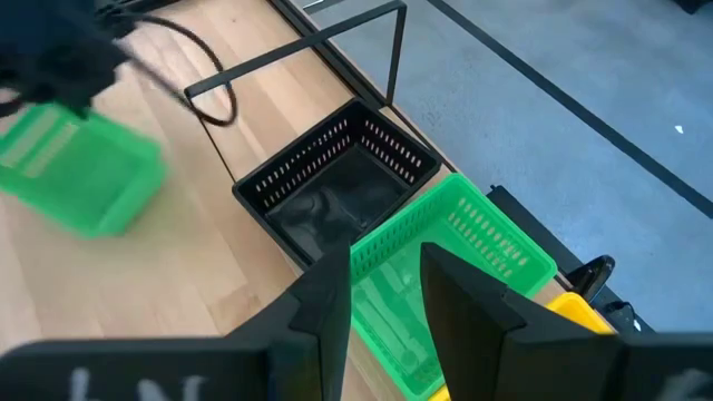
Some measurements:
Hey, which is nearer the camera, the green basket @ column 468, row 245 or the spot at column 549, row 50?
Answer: The green basket @ column 468, row 245
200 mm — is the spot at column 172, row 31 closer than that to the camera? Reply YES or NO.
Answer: NO
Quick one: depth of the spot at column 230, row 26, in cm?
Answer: Approx. 56.5 cm
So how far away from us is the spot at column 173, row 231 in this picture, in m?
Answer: Approx. 0.400 m
